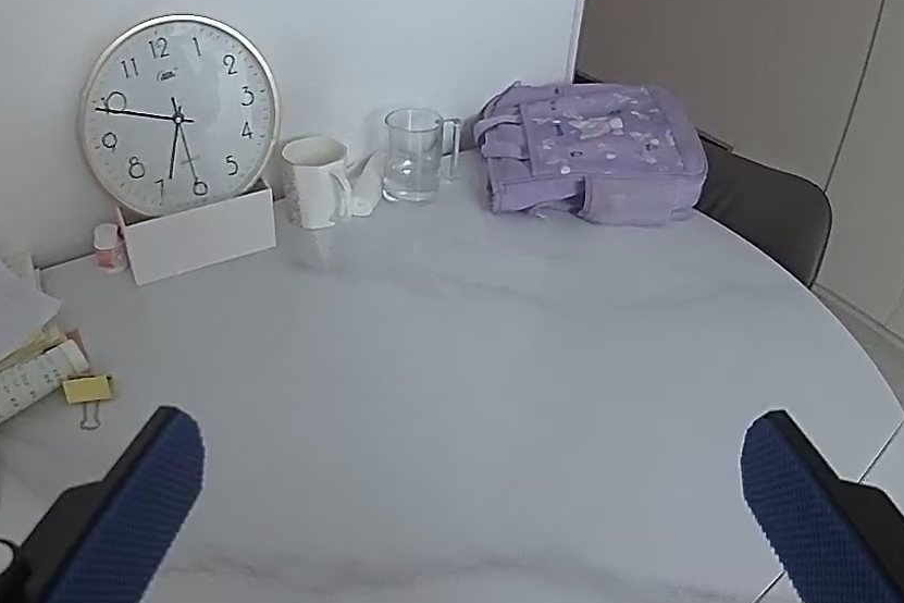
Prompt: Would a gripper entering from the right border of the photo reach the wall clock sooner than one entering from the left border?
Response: no

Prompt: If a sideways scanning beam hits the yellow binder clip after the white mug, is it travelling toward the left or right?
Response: left

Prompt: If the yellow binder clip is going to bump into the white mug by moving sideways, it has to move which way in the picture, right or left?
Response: right

